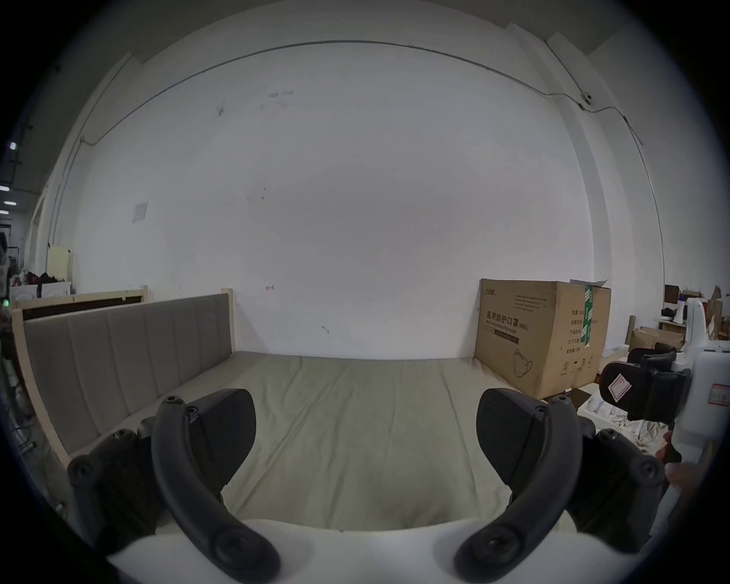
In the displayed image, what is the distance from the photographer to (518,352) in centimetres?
83.0

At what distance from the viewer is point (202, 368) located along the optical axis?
2.666 feet

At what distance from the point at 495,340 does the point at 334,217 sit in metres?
1.138

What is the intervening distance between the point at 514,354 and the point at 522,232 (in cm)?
87.9

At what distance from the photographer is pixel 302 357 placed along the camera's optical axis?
3.840ft

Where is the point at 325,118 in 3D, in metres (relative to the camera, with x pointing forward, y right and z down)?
(1.128, -0.267, -1.177)

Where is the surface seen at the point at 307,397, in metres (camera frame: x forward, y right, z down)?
(0.740, -0.220, 0.397)

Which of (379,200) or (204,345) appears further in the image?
(379,200)

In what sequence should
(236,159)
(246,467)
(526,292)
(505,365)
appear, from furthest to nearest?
(236,159), (505,365), (526,292), (246,467)

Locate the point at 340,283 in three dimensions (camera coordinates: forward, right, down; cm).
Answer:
(119.9, -13.9, -5.6)

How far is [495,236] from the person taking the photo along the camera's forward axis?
3.961 ft

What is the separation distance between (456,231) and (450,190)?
26.7 centimetres

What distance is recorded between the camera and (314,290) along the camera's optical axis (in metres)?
1.195

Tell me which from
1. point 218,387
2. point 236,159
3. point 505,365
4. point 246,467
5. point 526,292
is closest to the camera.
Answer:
point 246,467

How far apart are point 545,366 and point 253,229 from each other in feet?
5.398

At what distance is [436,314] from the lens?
1229 mm

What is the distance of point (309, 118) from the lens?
1.124 m

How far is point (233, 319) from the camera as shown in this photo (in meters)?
1.176

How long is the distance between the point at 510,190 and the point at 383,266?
3.555ft

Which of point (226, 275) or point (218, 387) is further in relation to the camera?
point (226, 275)

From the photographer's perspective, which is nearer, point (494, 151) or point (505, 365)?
point (505, 365)

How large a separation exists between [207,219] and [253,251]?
1.488 feet

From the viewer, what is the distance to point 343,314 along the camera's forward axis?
1209 millimetres
